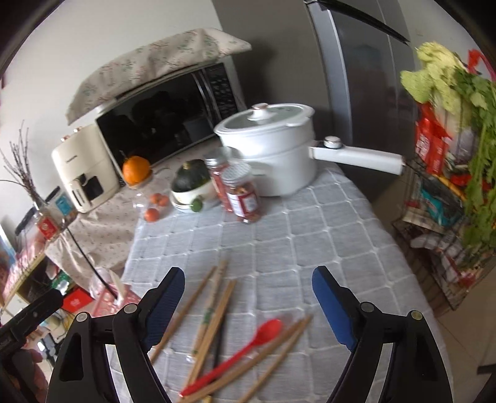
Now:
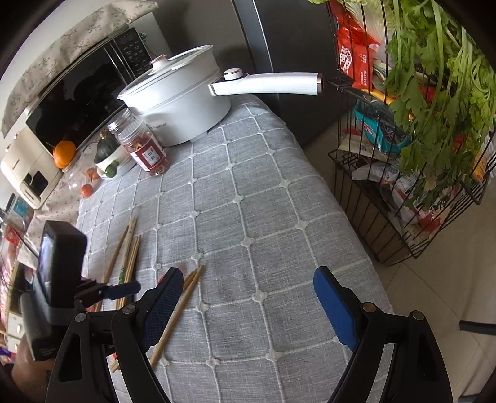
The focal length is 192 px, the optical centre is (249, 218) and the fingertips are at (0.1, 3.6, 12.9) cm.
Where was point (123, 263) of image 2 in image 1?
[210, 303]
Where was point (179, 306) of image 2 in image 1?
[283, 350]
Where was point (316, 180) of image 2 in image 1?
[397, 248]
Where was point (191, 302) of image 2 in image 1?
[296, 347]
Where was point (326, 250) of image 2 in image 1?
[406, 303]
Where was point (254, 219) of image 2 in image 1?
[354, 277]
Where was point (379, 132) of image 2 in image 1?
[441, 210]
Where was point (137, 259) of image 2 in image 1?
[230, 302]
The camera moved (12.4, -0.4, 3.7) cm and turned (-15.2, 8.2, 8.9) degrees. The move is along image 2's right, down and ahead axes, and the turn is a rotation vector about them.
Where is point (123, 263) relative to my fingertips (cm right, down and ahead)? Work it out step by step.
Same point in image 1: (210, 303)
Lens distortion: too large to triangulate
Estimated depth ≈ 26.7 cm
Right of the camera ≈ -21.4 cm
Down from the camera ≈ 7.6 cm
Offset = (right, down, depth) − fingertips = (-21.4, 7.6, 26.7) − (0.1, 3.6, 12.9) = (-21.5, 4.0, 13.8) cm
If I closed now, would that point be between the fingertips? no
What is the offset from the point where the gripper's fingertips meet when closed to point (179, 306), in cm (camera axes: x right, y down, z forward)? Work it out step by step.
Same point in image 1: (283, 350)
Lens distortion: too large to triangulate
Estimated depth ≈ 21.4 cm
Right of the camera ≈ -9.0 cm
Down from the camera ≈ 11.2 cm
Offset = (right, down, depth) − fingertips = (-9.0, 11.2, 21.4) − (0.1, 3.6, 12.9) = (-9.1, 7.6, 8.5) cm
If I closed now, would that point be between the fingertips? no
